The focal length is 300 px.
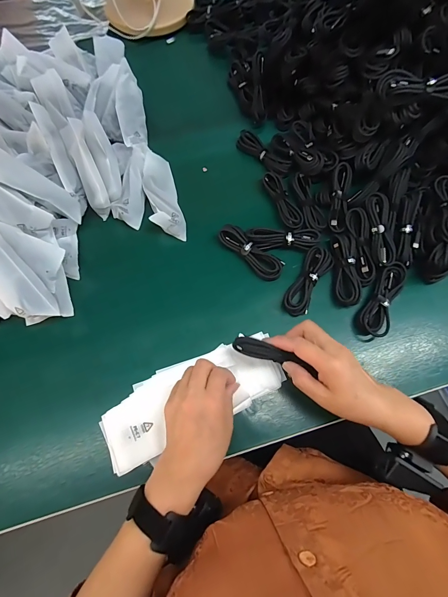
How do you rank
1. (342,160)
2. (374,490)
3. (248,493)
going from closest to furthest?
1. (374,490)
2. (248,493)
3. (342,160)

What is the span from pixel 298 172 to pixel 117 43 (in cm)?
46.6

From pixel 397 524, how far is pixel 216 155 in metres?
0.55

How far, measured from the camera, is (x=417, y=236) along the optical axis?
1.473 ft

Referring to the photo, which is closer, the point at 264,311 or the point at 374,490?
the point at 374,490

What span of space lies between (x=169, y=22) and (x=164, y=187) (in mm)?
422

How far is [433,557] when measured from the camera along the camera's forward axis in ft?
0.68

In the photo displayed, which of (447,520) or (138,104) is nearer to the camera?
(447,520)

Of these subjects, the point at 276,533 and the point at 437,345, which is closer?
the point at 276,533

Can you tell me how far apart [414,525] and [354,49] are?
1.884 ft

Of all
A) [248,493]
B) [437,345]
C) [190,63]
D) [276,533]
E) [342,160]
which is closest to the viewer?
[276,533]

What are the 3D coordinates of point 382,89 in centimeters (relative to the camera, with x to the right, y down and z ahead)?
(20.6, -27.3, 39.3)

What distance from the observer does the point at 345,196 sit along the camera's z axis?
47.4 cm

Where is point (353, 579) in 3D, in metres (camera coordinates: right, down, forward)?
(0.086, 0.186, 0.199)

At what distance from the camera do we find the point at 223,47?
0.63 m

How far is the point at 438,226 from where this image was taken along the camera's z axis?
16.78 inches

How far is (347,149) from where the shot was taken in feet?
1.56

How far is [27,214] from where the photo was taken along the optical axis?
0.41 metres

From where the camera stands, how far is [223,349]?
396 mm

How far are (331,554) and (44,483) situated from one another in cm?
32.8

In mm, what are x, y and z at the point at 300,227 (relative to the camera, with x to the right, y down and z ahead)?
(119, -111, 470)

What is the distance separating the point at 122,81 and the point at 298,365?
1.859 ft

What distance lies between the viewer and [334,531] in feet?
0.76
